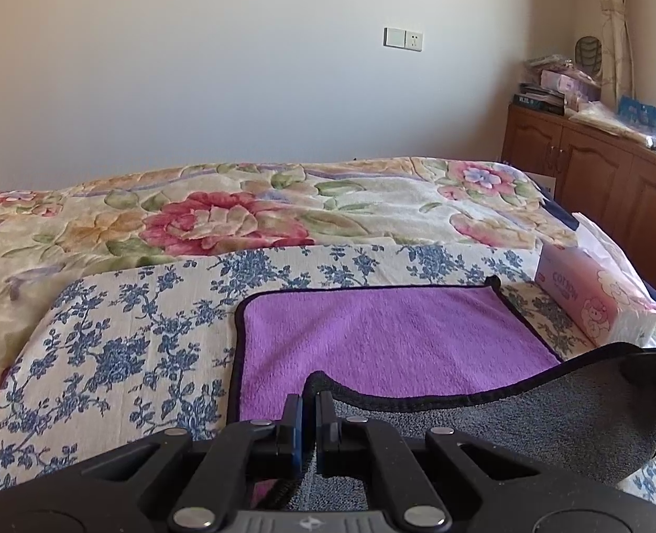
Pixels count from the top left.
- What's the depth of the point at [222, 426] in this frame? Tell me briefly.
- Around 0.230m.
- Tell me the distance from the camera to the blue-flowered cloth seen at [125, 348]. Answer in a sentence.
- The camera is 0.291m from the blue-flowered cloth seen at [125, 348].
